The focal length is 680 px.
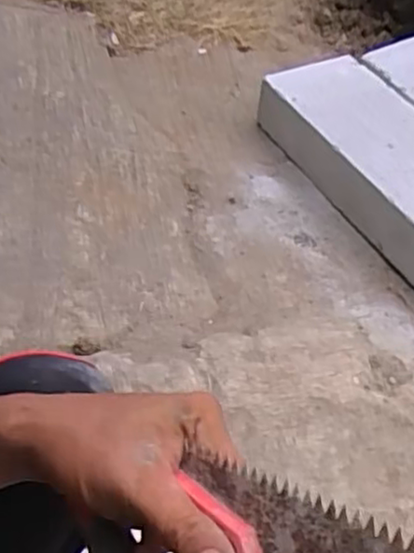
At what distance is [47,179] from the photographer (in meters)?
1.104

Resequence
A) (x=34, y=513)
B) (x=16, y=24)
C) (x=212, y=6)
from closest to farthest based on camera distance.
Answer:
(x=34, y=513) → (x=16, y=24) → (x=212, y=6)

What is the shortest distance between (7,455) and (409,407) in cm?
69.3

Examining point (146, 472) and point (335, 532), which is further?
point (146, 472)

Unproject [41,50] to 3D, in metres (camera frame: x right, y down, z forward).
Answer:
(-0.300, -0.406, 1.244)

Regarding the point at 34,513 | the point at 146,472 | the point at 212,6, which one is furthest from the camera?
the point at 212,6

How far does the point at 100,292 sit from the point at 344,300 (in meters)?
0.371

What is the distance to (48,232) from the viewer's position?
102.3 centimetres

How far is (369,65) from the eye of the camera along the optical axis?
1.309 m

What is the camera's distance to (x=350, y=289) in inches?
42.41

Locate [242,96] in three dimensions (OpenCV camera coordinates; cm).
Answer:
(6.8, -35.4, 139.1)

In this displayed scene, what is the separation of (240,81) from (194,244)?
0.469 m

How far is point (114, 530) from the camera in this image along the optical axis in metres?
0.366

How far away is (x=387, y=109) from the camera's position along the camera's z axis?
1.218 metres

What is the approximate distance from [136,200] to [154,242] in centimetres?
9.0

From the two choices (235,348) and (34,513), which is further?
(235,348)

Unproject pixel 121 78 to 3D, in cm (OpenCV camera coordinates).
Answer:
(-16.5, -37.6, 132.6)

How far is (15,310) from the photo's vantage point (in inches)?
35.71

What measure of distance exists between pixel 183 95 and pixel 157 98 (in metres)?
0.055

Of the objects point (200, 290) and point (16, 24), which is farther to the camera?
point (16, 24)

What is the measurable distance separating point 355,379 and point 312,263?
236mm

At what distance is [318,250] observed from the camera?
1132 mm

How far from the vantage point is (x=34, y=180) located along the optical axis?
43.10 inches
